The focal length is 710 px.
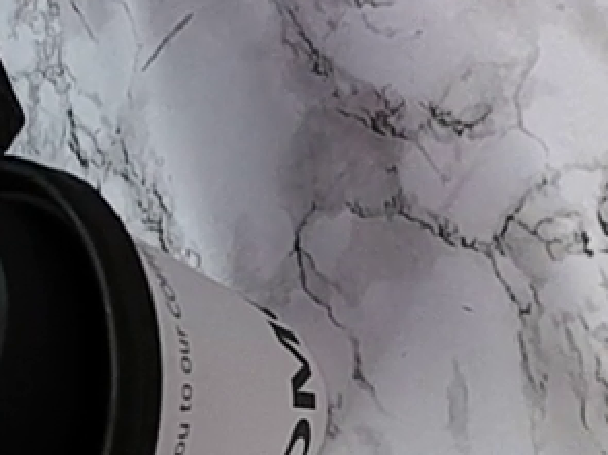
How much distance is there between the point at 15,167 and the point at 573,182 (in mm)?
143

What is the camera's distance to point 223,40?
0.821ft

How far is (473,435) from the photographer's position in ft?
0.595

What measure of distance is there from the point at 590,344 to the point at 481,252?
0.039m

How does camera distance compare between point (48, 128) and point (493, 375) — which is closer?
point (493, 375)

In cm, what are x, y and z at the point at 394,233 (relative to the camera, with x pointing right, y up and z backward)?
(2.6, -0.2, -20.6)

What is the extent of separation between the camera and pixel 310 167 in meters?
0.223

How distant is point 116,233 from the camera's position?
0.368 ft

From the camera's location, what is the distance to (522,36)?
8.00 inches

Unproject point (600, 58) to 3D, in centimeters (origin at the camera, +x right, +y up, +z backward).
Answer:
(8.7, 4.8, -19.1)

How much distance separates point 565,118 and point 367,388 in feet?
0.307

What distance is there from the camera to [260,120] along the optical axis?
0.235m

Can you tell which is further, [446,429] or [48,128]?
[48,128]

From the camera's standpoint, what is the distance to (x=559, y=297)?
0.596 feet

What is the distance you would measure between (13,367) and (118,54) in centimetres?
20.4

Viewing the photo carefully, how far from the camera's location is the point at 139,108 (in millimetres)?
260

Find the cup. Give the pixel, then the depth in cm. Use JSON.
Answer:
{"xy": [231, 390], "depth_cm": 13.6}

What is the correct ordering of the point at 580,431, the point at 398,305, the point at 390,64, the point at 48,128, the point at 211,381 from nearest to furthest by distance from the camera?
the point at 211,381 → the point at 580,431 → the point at 398,305 → the point at 390,64 → the point at 48,128
